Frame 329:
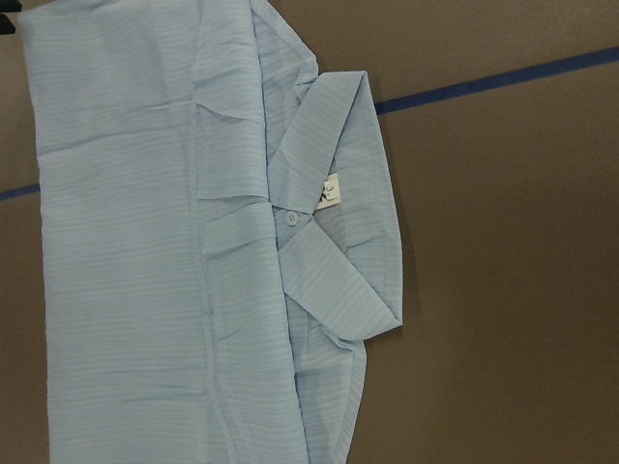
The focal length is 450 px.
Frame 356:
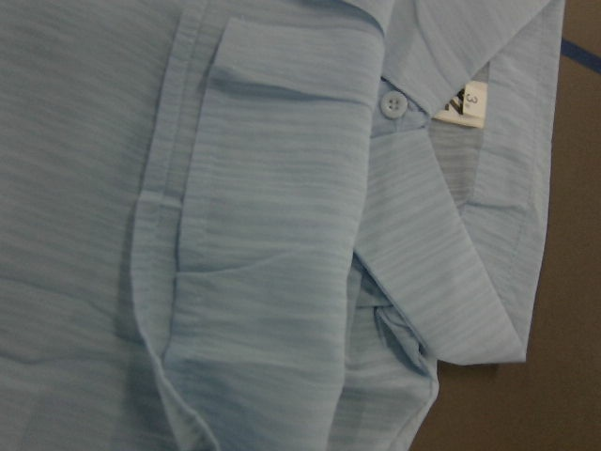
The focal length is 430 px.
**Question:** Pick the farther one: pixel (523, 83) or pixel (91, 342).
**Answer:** pixel (523, 83)

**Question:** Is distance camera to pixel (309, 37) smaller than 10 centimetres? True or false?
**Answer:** False

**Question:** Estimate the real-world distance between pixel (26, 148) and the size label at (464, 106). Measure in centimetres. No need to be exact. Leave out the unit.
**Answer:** 18

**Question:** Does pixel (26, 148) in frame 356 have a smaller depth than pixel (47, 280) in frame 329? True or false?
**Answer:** True

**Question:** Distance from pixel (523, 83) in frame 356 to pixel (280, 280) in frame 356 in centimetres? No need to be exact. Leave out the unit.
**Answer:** 16

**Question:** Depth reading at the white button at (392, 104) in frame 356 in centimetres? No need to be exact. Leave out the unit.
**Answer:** 19

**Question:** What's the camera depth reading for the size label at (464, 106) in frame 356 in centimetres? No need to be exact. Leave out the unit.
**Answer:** 20

